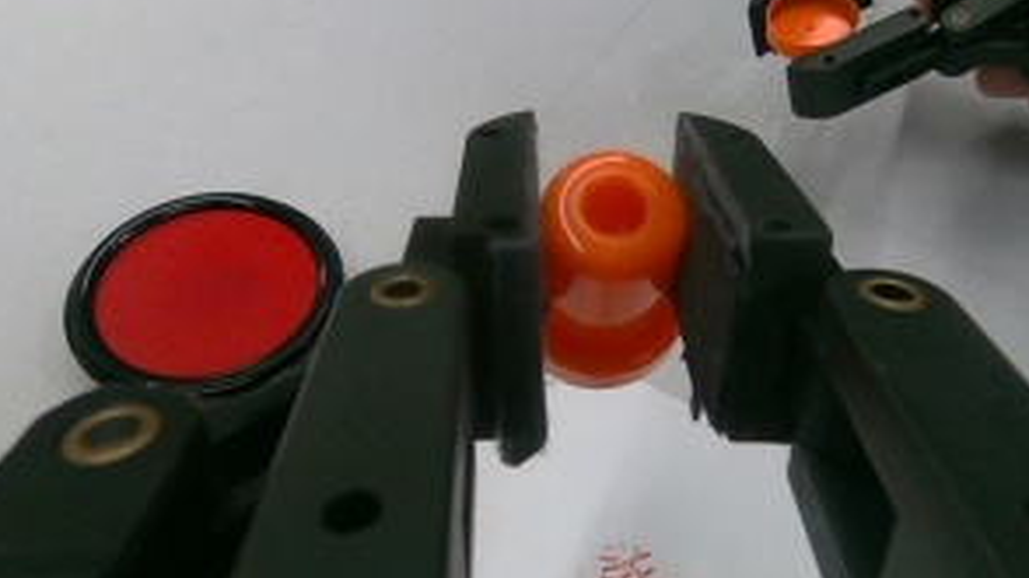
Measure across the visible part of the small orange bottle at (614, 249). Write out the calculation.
Physical span ≈ 3.2 cm
Edge pixels: (614, 152), (614, 383)
Apparent span = 383 - 152 = 231 px
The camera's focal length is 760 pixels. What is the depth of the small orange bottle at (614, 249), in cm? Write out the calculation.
Distance = focal length * physical span / apparent span = 760 * 3.2 / 231 = 10.5 cm
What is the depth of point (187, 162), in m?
0.242
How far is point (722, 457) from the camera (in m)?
0.202
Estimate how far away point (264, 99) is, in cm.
26.6
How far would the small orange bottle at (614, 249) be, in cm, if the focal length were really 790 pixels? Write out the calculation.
Distance = focal length * physical span / apparent span = 790 * 3.2 / 231 = 10.9 cm
